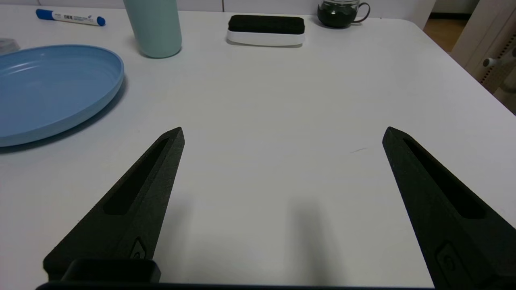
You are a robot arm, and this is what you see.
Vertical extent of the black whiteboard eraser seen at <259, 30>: 3.2 cm.
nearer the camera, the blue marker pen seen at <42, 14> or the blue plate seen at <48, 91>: The blue plate.
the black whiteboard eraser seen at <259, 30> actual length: 12.3 cm.
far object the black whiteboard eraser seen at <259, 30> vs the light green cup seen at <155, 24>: The black whiteboard eraser.
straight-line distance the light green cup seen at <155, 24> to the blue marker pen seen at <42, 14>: 31.7 cm.
